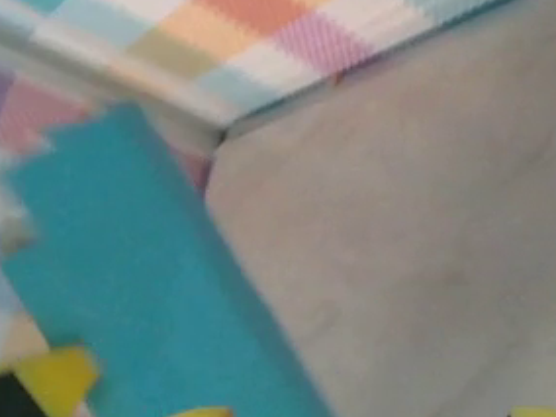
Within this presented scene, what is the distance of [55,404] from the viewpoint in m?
0.360

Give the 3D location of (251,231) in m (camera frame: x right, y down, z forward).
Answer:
(-0.027, 0.025, 0.846)

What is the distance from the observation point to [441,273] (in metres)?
0.575

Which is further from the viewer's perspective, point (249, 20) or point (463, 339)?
point (249, 20)

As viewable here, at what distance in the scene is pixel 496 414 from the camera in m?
0.489

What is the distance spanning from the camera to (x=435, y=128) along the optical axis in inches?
25.13

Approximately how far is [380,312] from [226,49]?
37.1 centimetres

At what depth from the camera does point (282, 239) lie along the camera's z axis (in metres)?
0.788

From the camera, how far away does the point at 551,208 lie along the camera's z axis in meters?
0.505

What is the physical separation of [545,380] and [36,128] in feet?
2.241

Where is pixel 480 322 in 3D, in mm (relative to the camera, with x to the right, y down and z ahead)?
(140, 78, 527)

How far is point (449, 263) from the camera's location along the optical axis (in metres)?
0.570

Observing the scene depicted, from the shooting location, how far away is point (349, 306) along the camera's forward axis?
65.7cm

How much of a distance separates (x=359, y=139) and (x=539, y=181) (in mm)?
240

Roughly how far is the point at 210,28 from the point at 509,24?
0.331 metres

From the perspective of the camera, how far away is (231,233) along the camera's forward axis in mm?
885

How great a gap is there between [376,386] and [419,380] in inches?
1.85

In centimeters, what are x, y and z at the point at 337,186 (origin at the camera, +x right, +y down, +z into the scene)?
(5.8, -2.1, 73.6)

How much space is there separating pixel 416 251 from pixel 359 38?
257 millimetres
